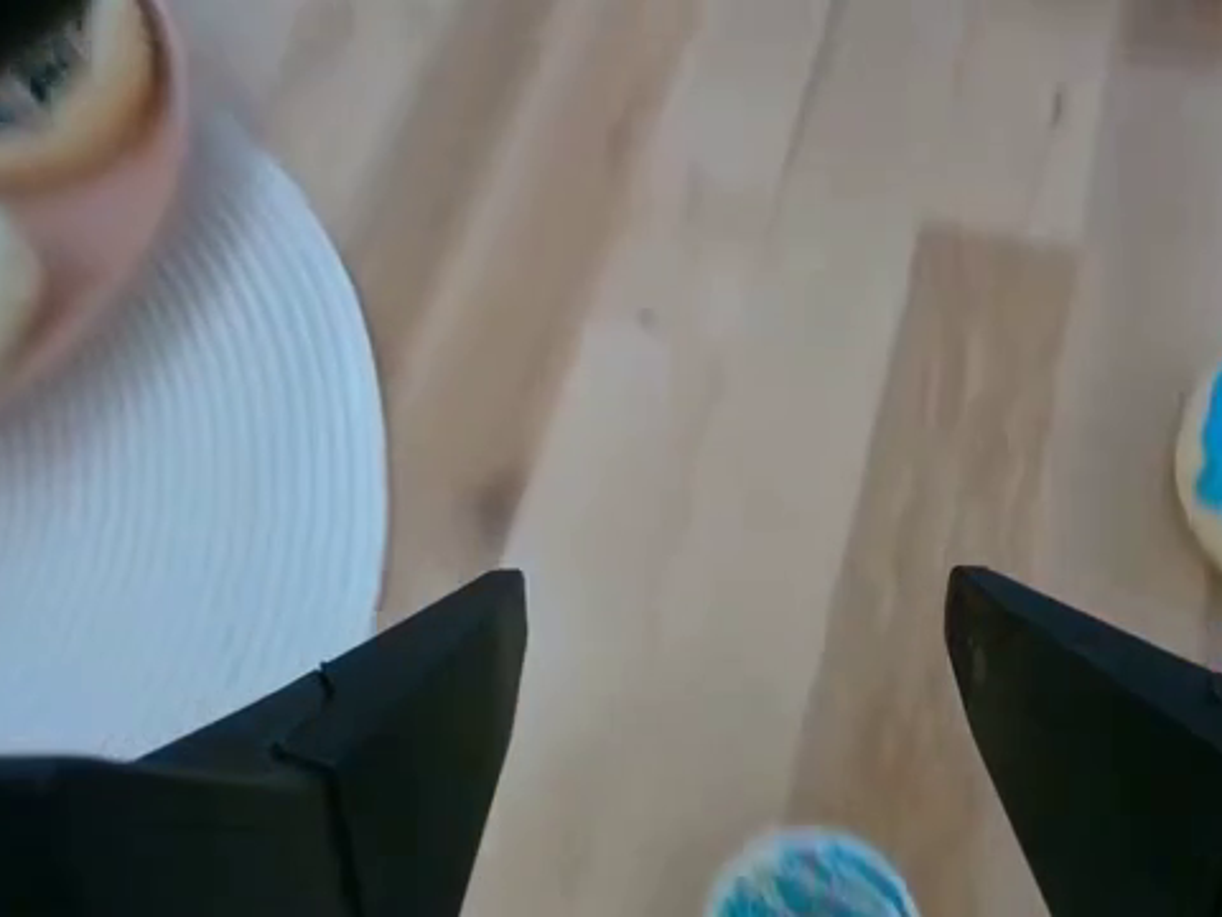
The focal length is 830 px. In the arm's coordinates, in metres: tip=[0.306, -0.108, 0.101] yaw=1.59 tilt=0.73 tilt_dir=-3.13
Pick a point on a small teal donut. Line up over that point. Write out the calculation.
Small teal donut: pixel (810, 877)
Spot straight below the gripper: (709, 700)
Offset right in the picture ~ 0.021 m
Offset up in the picture ~ -0.039 m
Picture right, in the arm's axes = (cos(yaw), sin(yaw)) = (cos(1.59), sin(1.59)) = (-0.019, 1.000)
Picture up, in the arm's axes = (-sin(yaw), cos(yaw)) = (-1.000, -0.019)
Move = offset right * picture right + offset up * picture up = 0.021 * (-0.019, 1.000) + (-0.039) * (-1.000, -0.019) = (0.039, 0.022) m
Target = tip + move = (0.306, -0.108) + (0.039, 0.022) = (0.345, -0.086) m
Length of the move = sqrt(0.039**2 + 0.022**2) = 0.045 m
Lined up already (within 0.02 m)? 0.045 >= 0.02, so no
